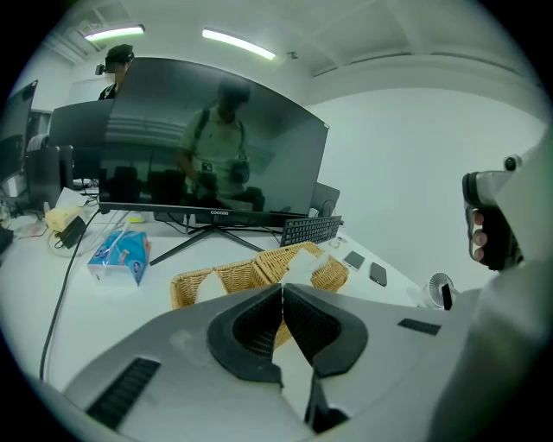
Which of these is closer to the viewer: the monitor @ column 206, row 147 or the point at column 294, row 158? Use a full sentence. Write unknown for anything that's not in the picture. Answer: Depth-wise, of the monitor @ column 206, row 147 and the point at column 294, row 158, the nearer is the monitor @ column 206, row 147.
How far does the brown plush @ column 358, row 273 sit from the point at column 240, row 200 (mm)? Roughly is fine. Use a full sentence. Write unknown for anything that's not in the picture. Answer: unknown
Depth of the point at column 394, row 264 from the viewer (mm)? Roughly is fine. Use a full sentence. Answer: From the viewpoint of this photo, the point at column 394, row 264 is 945 millimetres away.
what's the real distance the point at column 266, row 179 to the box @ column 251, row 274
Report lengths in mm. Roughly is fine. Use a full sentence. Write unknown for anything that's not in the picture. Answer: The 3D distance between the point at column 266, row 179 and the box @ column 251, row 274 comes to 250 millimetres.
